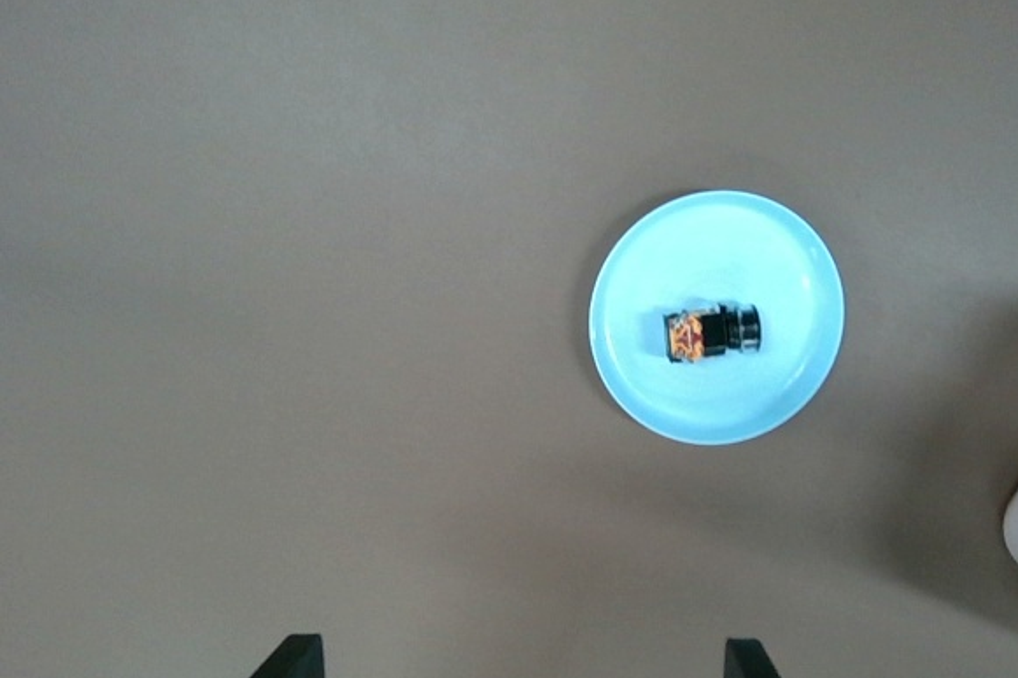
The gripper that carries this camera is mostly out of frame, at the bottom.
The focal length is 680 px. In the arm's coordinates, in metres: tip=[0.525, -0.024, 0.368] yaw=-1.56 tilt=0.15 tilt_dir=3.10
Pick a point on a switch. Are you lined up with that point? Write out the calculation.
Switch: at (710, 330)
Spot straight below the gripper: (556, 384)
Offset right in the image ≈ 0.112 m
Offset up in the image ≈ 0.045 m
Image right, in the arm's axes = (cos(yaw), sin(yaw)) = (cos(-1.56), sin(-1.56)) = (0.011, -1.000)
Image up, in the arm's axes = (-sin(yaw), cos(yaw)) = (1.000, 0.011)
Move = offset right * image right + offset up * image up = 0.112 * (0.011, -1.000) + 0.045 * (1.000, 0.011) = (0.046, -0.112) m
Target = tip + move = (0.525, -0.024) + (0.046, -0.112) = (0.571, -0.136) m
Length of the move = sqrt(0.046^2 + (-0.112)^2) = 0.121 m
Lined up (within 0.02 m)? 0.121 >= 0.02, so no
